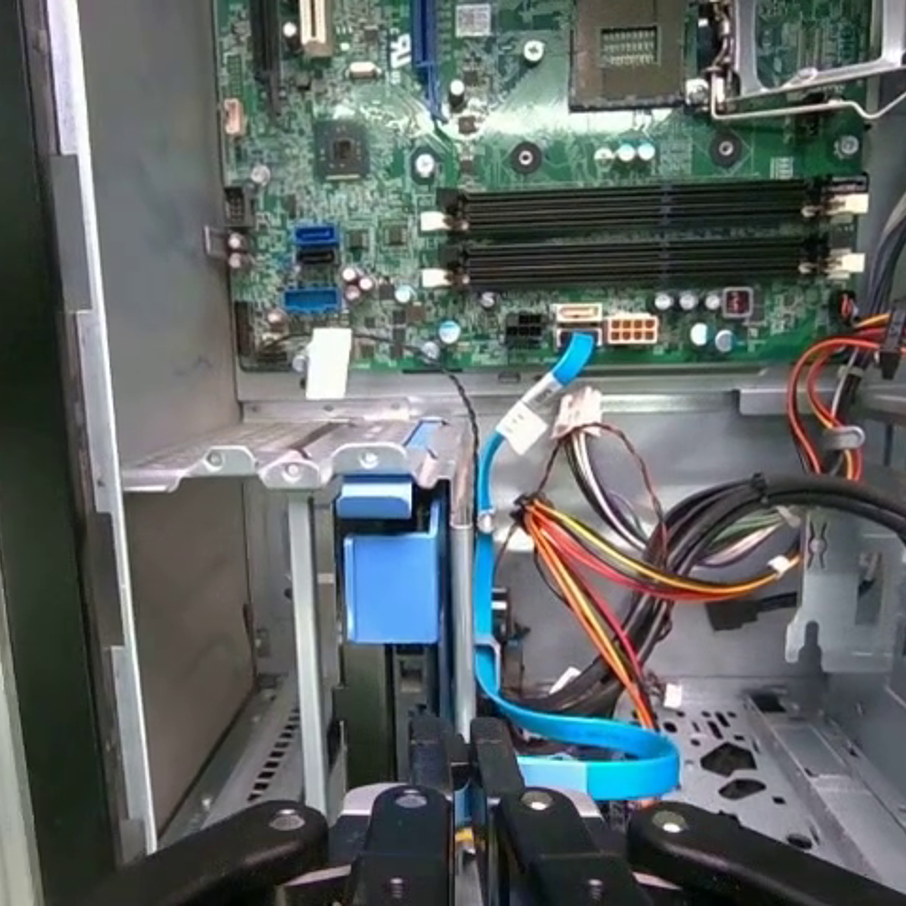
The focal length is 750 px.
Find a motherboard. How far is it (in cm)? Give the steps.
Location: (469, 184)
Opposite edges: (227, 184), (865, 184)
Span in pixels = 865 - 227 = 638 px
Actual span ≈ 23.8 cm
Distance = focal length * actual span / span in pixels = 750 * 23.8 / 638 = 28.0 cm
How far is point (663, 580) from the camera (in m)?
0.244
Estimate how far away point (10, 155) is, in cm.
15.0
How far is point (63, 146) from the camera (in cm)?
15.4
